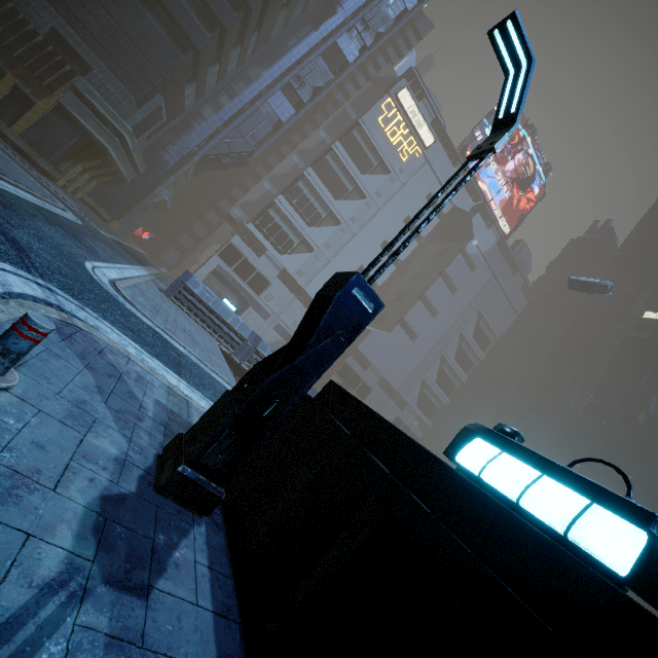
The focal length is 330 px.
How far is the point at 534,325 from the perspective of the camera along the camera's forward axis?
237 feet

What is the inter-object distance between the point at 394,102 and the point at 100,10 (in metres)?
40.3

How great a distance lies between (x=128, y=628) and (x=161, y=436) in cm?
253

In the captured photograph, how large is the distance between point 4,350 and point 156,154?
125ft

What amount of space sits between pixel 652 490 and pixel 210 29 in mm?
71778

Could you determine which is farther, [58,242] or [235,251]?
[235,251]

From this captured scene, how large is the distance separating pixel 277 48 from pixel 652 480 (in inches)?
2822

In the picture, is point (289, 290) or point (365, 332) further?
point (365, 332)

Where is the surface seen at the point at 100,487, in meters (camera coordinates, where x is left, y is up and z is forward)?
(1.84, -1.28, 2.65)

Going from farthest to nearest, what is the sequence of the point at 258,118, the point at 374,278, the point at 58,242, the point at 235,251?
1. the point at 235,251
2. the point at 258,118
3. the point at 58,242
4. the point at 374,278

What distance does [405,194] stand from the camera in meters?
54.2

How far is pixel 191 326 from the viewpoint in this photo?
54.3 ft

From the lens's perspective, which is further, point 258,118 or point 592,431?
point 592,431

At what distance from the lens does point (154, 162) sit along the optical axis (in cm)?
3303

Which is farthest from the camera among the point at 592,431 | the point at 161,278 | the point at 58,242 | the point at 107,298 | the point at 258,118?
the point at 592,431

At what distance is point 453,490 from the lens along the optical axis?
2.40 meters

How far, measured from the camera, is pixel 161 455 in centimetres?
369

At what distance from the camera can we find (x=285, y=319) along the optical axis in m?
49.2

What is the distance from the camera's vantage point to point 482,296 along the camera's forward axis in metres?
64.8

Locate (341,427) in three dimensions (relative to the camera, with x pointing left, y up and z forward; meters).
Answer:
(-0.14, -1.04, 3.47)

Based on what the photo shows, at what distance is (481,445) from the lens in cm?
248

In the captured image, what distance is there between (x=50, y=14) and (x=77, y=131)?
6.81m

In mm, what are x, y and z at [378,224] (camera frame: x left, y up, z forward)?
(-8047, 16841, 53094)
